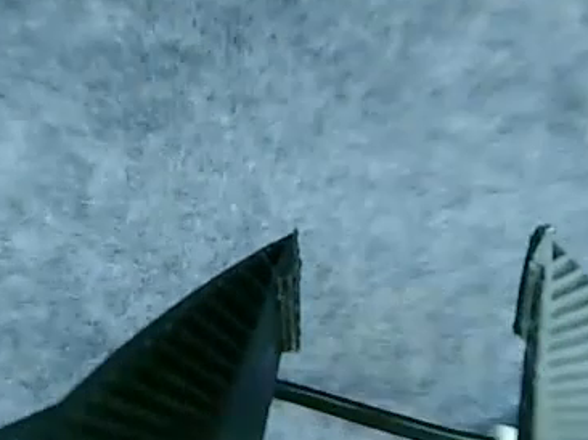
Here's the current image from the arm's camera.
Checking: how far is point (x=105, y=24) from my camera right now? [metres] About 0.141 metres
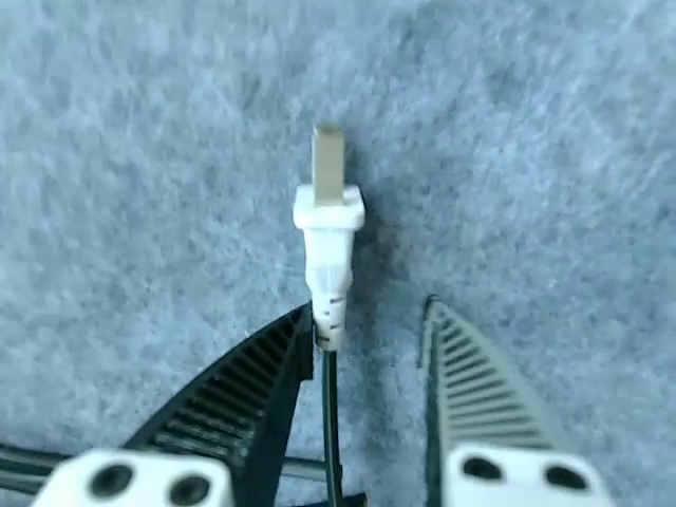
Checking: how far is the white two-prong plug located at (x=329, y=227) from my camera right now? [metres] About 0.106 metres
